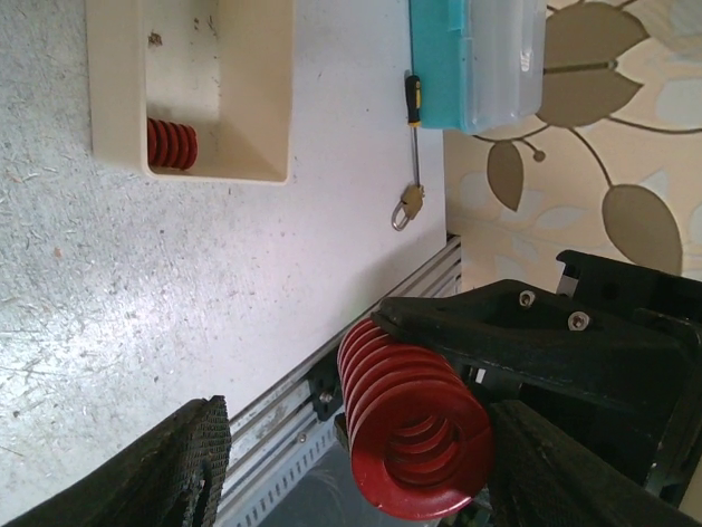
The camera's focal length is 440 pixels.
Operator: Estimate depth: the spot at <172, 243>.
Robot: 32.3 cm
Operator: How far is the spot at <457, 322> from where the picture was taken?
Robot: 10.4 cm
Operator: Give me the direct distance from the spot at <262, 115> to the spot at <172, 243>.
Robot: 11.5 cm
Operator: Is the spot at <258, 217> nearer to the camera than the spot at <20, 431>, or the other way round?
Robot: the spot at <20, 431>
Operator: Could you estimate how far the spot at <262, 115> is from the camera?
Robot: 31.3 cm
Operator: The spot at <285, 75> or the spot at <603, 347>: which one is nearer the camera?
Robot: the spot at <603, 347>
